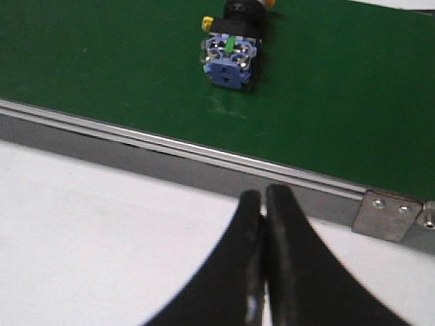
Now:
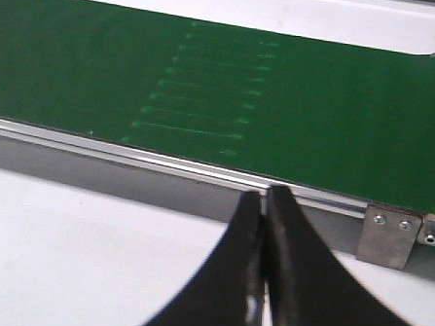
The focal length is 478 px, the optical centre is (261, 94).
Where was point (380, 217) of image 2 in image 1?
[379, 202]
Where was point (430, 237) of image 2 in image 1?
[429, 224]
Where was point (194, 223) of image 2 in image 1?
[188, 193]
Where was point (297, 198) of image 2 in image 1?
[294, 181]
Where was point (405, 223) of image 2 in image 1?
[404, 208]
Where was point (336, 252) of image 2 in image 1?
[332, 223]
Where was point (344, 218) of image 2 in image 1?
[342, 198]
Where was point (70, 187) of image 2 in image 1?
[58, 155]
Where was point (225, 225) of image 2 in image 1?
[220, 195]
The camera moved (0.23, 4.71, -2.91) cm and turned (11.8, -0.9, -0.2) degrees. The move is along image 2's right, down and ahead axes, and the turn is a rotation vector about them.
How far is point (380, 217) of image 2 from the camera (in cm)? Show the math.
Same point in image 1: (379, 202)
Lens distortion: small
With the camera's turn undone = (379, 202) rotated by (-11.8, 0.9, 0.2) degrees = (395, 313)
Parallax in y = 313 - 217 = 96 px
Pixels from centre = 313 - 94 = 219 px
Depth = (focal length · move down - pixels from centre · move ahead) / parallax = (478 · 4.71 - 219 · (-2.91)) / 96 = (2251.38 - (-637.29)) / 96 = 2888.67 / 96 = 30.1 cm
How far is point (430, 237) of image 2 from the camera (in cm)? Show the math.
Same point in image 1: (429, 224)
Lens distortion: small
With the camera's turn undone = (429, 224) rotated by (-11.8, 0.9, 0.2) degrees = (451, 340)
Parallax in y = 340 - 237 = 103 px
Pixels from centre = 340 - 94 = 246 px
Depth = (focal length · move down - pixels from centre · move ahead) / parallax = (478 · 4.71 - 246 · (-2.91)) / 103 = (2251.38 - (-715.86)) / 103 = 2967.24 / 103 = 28.8 cm
